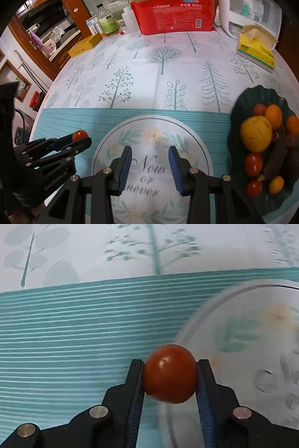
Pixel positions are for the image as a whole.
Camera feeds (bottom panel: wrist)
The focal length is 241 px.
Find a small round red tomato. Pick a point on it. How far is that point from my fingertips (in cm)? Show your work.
Where the fingertips would meet: pixel (165, 369), depth ~ 13.1 cm
Small round red tomato: pixel (171, 373), depth ~ 10.1 cm
Ahead = object depth - fingertip depth = 10.1 - 13.1 = -3.0 cm
Right of the fingertips ~ 0.2 cm
Down from the fingertips ~ -0.6 cm
Distance = sqrt(ahead**2 + right**2 + down**2) = sqrt((-3.0)**2 + 0.2**2 + (-0.6)**2) = 3.1 cm
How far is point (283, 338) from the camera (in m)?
0.178
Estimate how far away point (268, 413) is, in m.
0.155
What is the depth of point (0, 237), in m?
0.216
